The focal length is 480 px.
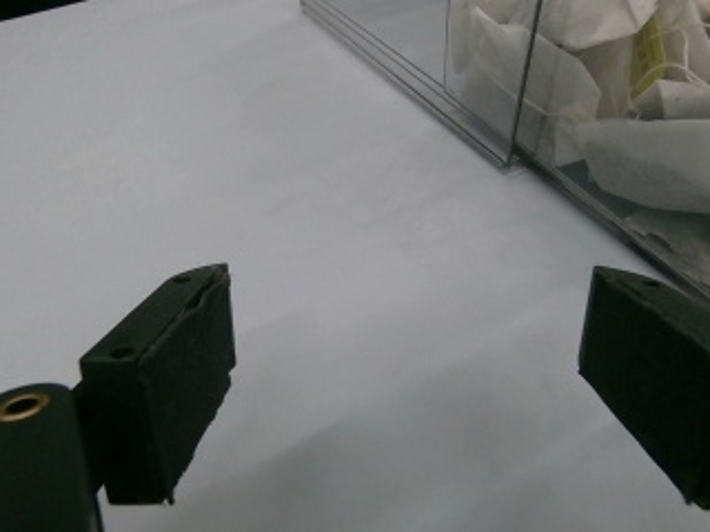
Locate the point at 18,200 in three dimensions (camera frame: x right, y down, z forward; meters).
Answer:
(-0.133, -0.026, 0.190)

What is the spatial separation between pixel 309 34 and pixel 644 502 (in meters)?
0.258

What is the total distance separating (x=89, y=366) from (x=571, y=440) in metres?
0.105

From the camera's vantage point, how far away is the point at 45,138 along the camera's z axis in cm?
21.8

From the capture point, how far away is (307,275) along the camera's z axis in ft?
0.505

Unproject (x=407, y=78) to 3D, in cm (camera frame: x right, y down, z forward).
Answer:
(2.4, -8.7, 22.2)

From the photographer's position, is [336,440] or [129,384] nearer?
[129,384]

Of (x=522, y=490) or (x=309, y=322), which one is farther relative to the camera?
(x=309, y=322)

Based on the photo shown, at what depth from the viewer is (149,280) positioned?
158 mm

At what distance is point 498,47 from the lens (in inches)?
5.94

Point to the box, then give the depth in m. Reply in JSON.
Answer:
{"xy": [511, 111], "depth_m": 0.166}

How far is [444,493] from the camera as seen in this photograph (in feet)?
0.359

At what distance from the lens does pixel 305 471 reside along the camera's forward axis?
11.5 cm

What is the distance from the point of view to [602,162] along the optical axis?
0.464 ft

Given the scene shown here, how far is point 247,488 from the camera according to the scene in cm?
11.3

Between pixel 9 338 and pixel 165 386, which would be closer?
pixel 165 386

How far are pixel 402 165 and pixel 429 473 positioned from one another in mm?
115

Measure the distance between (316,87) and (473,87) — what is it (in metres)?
0.083
